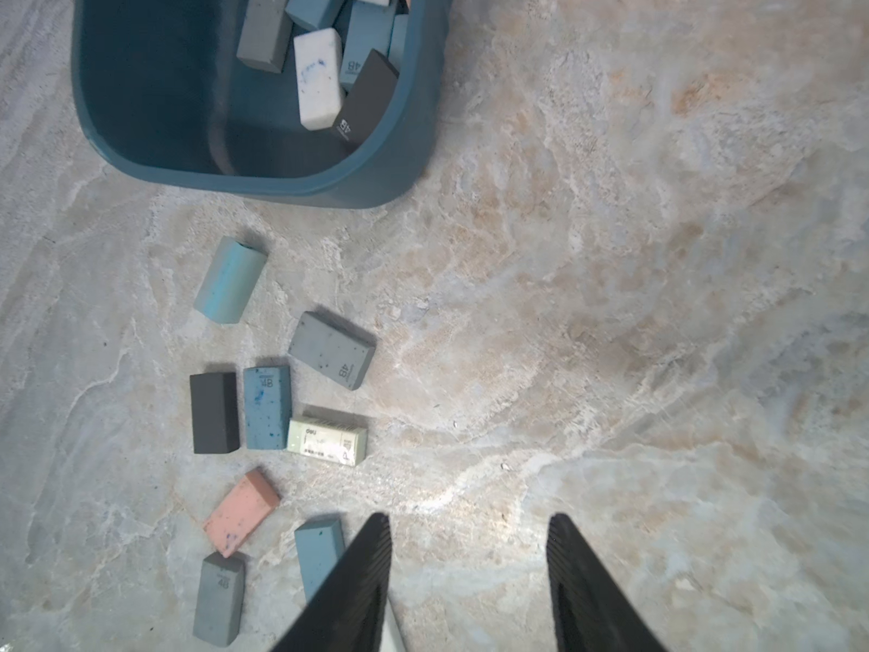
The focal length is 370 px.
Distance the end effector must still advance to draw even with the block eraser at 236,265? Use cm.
13.9 centimeters
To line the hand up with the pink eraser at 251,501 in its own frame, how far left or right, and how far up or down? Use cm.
12.9 centimeters to the left / 9.2 centimeters down
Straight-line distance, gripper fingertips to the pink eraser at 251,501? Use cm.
17.9 centimeters
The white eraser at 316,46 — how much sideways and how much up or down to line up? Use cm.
8.5 centimeters to the left / 12.5 centimeters up
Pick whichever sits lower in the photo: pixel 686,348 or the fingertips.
The fingertips
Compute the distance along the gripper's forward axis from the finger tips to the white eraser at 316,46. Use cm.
17.6 centimeters
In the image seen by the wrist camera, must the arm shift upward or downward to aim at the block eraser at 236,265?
Up
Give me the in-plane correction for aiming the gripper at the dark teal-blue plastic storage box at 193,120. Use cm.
16.1 centimeters to the left / 9.2 centimeters up
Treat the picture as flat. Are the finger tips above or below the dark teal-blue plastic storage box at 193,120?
Below
